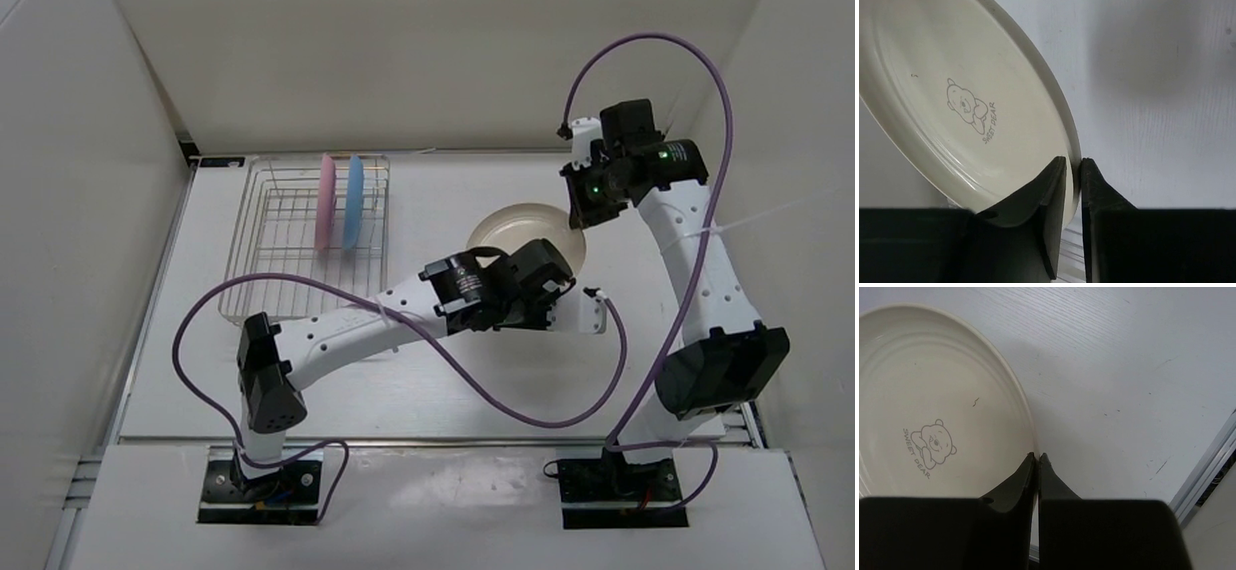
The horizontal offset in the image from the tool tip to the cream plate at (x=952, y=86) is 0.084 m to the left.
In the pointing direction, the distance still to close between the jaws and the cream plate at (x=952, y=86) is 0.063 m.
